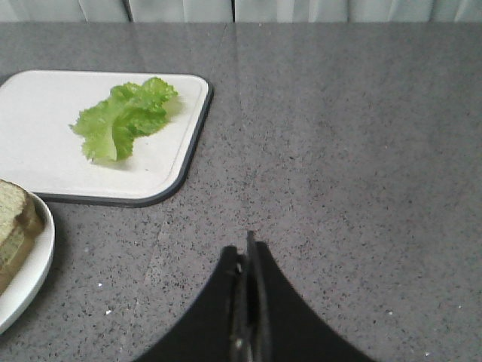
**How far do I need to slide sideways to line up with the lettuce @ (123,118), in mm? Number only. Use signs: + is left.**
+144

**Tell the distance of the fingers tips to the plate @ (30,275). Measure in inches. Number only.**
11.0

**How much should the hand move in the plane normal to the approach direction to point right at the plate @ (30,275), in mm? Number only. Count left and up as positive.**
+182, -124

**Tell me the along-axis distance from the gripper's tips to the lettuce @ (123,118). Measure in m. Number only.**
0.344

